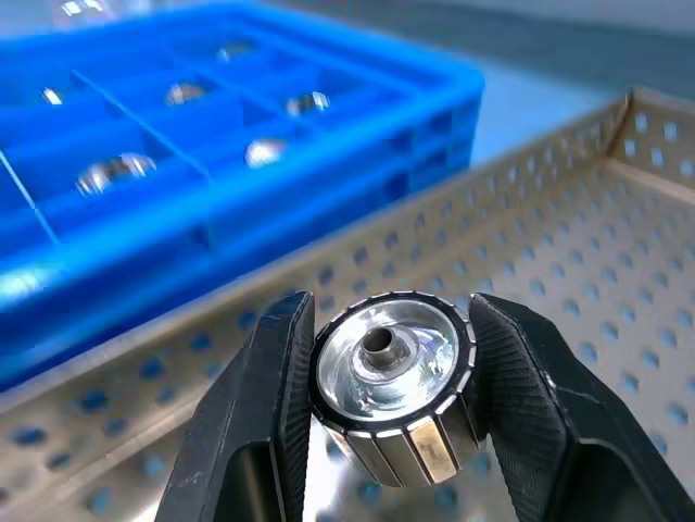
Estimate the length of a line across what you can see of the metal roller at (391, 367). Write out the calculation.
Real span ≈ 3.8 cm
Endpoints: (390, 293), (395, 485)
Apparent span = sqrt((395 - 390)^2 + (485 - 293)^2) = 192 px
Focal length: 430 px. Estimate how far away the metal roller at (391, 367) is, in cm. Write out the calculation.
Distance = focal length * real span / apparent span = 430 * 3.8 / 192 = 8.5 cm
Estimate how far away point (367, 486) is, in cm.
11.8
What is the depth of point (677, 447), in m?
0.13
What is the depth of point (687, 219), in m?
0.20
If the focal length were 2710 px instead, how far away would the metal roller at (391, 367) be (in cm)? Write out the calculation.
Distance = focal length * real span / apparent span = 2710 * 3.8 / 192 = 53.6 cm
